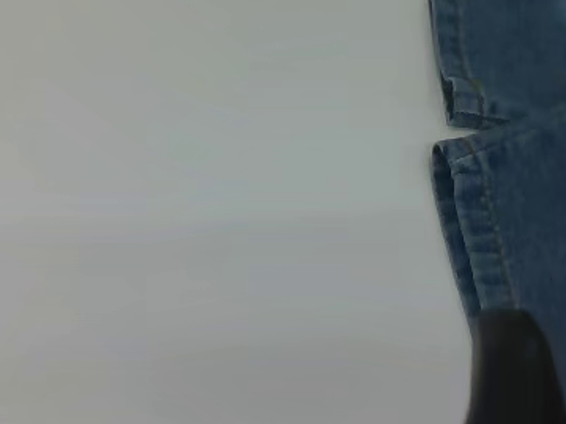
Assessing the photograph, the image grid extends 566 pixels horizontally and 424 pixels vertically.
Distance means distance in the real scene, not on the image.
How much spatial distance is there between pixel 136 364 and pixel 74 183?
112mm

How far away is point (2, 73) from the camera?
567 millimetres

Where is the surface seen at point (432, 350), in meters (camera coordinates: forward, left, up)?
(0.461, -0.072, -0.066)

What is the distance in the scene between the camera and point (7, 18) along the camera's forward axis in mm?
591

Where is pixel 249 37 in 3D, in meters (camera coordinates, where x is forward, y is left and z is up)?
(0.577, 0.020, 0.105)

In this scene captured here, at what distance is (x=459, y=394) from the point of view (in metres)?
0.448

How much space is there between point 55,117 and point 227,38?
0.110 meters

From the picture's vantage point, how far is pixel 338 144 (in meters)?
0.531

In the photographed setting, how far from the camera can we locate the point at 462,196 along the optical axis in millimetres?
502

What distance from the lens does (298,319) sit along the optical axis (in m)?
0.473

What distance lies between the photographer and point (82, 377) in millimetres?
461

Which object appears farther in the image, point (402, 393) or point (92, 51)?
point (92, 51)

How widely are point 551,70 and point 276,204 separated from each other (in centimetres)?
17.9

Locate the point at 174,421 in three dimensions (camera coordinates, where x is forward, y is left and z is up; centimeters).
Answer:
(44.7, 4.8, -9.4)

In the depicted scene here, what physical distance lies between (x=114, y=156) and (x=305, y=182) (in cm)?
10.4

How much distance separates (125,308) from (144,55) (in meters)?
0.165

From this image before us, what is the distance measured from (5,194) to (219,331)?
141 mm

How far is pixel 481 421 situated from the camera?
0.322ft

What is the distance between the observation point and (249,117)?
1.783 feet
